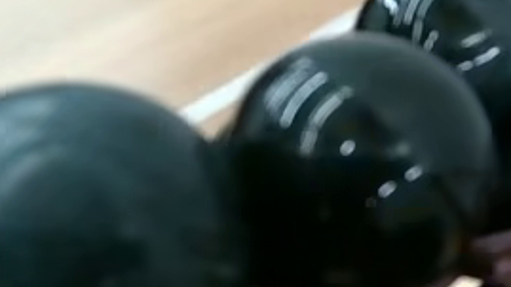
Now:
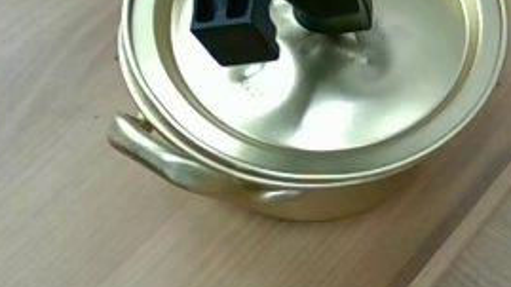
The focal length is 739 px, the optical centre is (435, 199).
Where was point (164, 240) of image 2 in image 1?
out of view
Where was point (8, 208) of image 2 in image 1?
out of view
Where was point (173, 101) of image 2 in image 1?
out of view
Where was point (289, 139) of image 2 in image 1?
out of view
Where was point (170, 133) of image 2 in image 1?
out of view
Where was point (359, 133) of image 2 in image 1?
out of view
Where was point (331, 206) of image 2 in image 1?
out of view
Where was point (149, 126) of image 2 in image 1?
out of view
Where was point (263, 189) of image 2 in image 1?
out of view
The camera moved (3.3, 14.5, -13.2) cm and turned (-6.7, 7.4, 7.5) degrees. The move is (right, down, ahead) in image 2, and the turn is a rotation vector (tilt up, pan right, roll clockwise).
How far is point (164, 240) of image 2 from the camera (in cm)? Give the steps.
Match in image 1: out of view, so can't triangulate
Depth ~ 34.9 cm
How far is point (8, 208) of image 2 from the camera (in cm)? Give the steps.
Match in image 1: out of view, so can't triangulate
Depth ~ 34.5 cm
